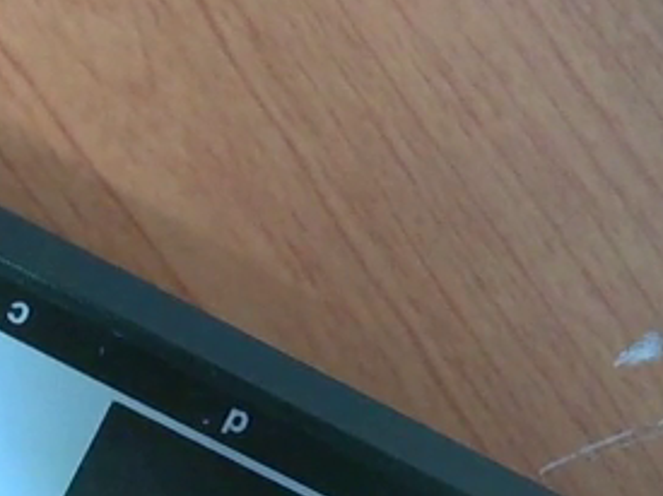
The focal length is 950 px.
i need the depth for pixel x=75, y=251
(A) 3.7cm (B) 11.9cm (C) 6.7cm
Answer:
B
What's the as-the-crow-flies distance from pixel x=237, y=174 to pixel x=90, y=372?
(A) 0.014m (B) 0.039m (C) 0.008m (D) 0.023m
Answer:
B
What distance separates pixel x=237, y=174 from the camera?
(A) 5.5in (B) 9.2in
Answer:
A
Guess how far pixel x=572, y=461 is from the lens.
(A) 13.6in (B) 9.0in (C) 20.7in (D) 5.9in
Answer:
D
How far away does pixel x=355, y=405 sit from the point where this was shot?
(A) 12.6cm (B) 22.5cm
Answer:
A
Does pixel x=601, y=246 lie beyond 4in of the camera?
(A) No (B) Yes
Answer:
B
